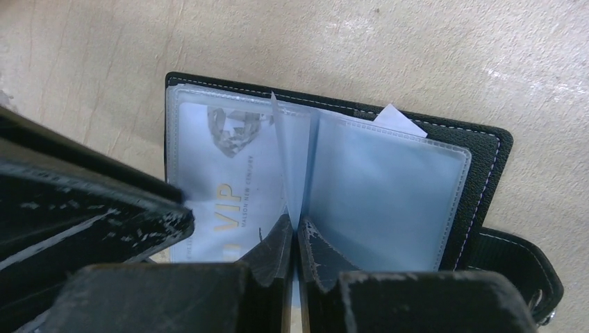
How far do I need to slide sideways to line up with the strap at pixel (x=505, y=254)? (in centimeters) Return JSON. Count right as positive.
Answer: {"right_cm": 8.5}
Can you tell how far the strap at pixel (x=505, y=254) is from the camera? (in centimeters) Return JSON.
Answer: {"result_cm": 12.0}
